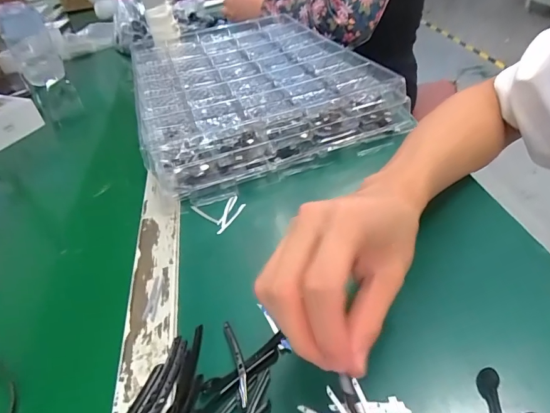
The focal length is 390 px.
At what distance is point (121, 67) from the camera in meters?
1.015

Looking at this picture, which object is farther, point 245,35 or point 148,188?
point 245,35

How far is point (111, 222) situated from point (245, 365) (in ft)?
2.923

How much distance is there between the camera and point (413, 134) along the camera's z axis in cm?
37.2

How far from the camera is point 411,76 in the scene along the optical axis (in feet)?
3.223

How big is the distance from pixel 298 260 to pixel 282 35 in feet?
1.967

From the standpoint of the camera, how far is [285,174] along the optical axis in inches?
17.14

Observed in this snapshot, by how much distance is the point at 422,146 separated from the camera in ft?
1.071

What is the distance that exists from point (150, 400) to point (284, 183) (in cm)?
25.2

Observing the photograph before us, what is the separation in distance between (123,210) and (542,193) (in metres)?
1.386

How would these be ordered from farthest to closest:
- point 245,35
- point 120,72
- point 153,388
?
point 120,72, point 245,35, point 153,388

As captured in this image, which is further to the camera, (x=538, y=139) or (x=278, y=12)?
(x=278, y=12)

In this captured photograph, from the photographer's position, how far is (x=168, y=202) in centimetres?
41.7

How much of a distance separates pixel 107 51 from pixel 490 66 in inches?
86.94

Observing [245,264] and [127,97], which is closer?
[245,264]

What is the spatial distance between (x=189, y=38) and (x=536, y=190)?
1274 mm

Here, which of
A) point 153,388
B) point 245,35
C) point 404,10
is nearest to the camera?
point 153,388

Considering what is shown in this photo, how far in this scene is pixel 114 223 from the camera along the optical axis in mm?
1055

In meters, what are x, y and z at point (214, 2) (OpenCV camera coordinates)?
(-0.172, -0.580, 1.120)

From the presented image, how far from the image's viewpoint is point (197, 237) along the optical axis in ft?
1.405

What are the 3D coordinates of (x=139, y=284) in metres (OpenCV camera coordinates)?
(-0.118, 0.068, 0.342)

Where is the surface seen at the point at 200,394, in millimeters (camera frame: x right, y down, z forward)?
(-48, 122, 257)

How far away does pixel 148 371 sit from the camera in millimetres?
278
